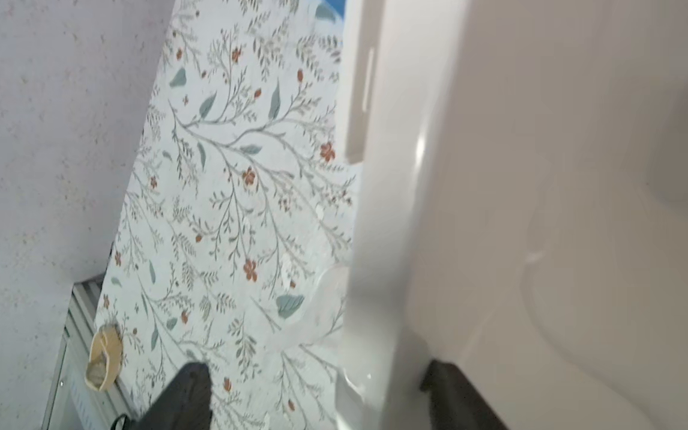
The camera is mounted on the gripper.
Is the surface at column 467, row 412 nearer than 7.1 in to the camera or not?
yes
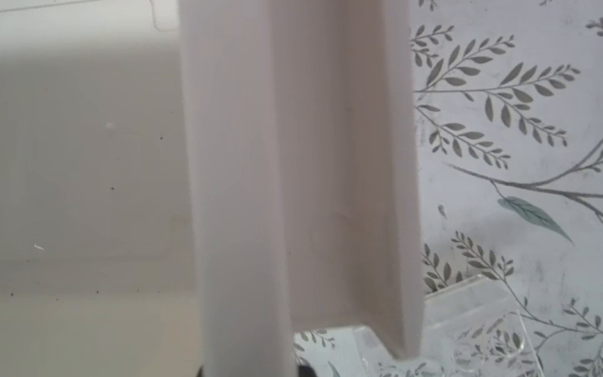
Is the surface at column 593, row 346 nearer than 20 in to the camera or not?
yes
